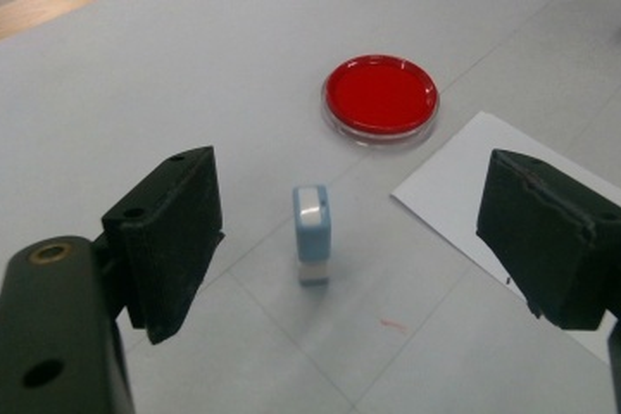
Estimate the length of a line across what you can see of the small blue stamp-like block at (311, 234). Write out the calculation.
True size ~ 1.4 cm
Endpoints: (295, 235), (330, 233)
Size in pixels = sqrt((330 - 295)**2 + (235 - 233)**2) = 35 px
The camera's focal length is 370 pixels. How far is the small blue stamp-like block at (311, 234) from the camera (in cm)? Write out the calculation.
Depth = focal length * true size / size in pixels = 370 * 1.4 / 35 = 14.8 cm
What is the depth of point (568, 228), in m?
0.08
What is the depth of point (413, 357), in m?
0.17
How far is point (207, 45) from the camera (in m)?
0.30
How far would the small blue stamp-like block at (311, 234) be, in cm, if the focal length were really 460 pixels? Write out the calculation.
Depth = focal length * true size / size in pixels = 460 * 1.4 / 35 = 18.4 cm
